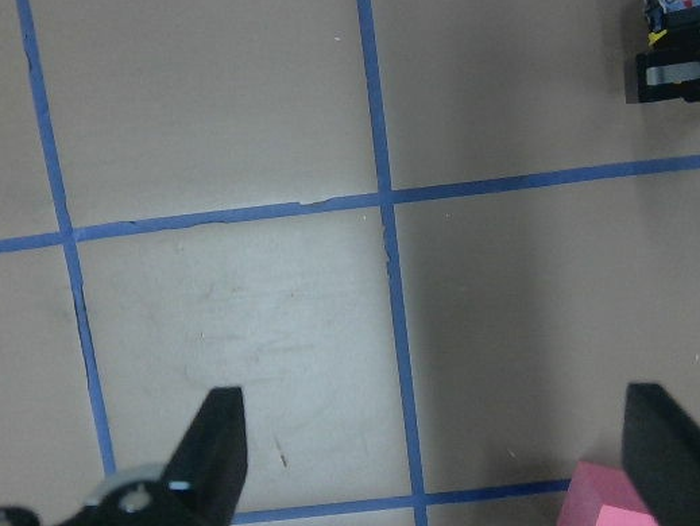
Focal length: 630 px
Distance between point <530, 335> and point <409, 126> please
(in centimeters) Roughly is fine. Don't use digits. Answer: Eighteen centimetres.
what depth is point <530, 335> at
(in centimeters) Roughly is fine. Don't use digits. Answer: Forty-seven centimetres.
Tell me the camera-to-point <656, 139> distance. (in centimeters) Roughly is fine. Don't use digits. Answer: Forty-four centimetres.
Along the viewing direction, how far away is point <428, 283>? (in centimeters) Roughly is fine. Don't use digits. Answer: Forty-seven centimetres.
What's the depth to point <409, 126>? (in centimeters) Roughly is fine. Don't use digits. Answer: Forty-five centimetres.
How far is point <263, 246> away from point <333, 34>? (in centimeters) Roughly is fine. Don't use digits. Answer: Sixteen centimetres.
